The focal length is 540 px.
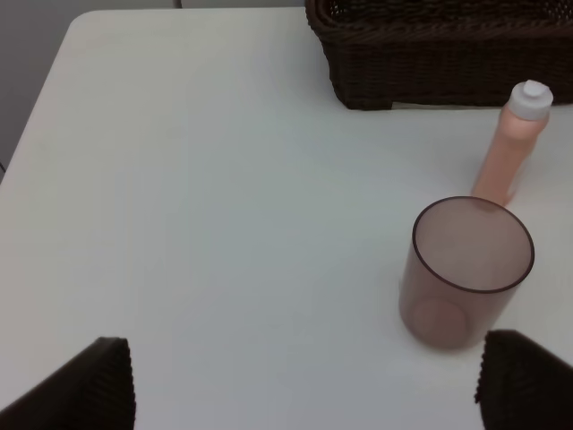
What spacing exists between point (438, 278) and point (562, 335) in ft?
0.455

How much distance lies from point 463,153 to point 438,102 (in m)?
0.063

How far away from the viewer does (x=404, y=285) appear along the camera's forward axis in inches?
14.63

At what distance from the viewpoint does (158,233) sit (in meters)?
0.458

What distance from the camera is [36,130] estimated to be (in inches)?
21.56

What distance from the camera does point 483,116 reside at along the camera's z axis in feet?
1.762

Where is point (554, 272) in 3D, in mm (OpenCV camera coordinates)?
(206, 47, 420)

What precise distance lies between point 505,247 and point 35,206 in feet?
1.260

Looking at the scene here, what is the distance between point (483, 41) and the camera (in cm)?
46.3

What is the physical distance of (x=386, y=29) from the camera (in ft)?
1.516

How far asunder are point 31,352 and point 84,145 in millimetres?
215

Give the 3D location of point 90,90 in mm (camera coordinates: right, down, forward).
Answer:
(-207, -129, 586)

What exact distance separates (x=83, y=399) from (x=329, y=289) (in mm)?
333

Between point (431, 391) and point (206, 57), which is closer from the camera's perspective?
point (431, 391)

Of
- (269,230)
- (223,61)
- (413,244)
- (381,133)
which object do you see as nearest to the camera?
(413,244)

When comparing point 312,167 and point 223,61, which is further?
point 223,61

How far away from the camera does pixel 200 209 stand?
0.474 m

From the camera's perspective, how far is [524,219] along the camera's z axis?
455 mm

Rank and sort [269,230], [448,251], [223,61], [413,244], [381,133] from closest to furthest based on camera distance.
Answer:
[413,244]
[448,251]
[269,230]
[381,133]
[223,61]

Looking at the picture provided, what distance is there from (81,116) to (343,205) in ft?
0.945

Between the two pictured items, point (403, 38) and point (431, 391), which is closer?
point (431, 391)

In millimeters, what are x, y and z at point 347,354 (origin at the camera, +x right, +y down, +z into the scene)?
(44, 101, 383)

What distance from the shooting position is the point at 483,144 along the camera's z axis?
513 mm
